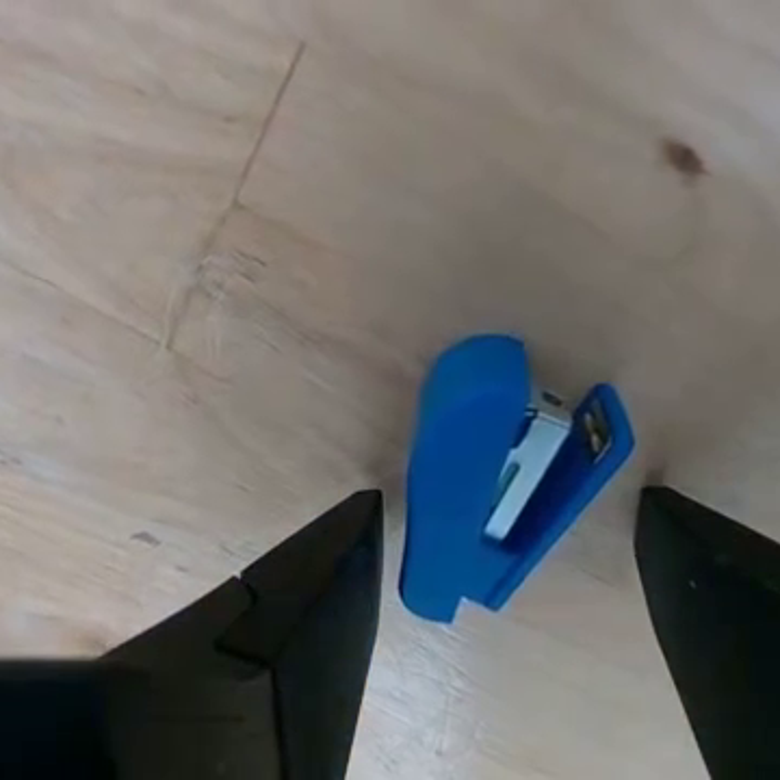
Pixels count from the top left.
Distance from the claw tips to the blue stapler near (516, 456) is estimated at 2 cm.
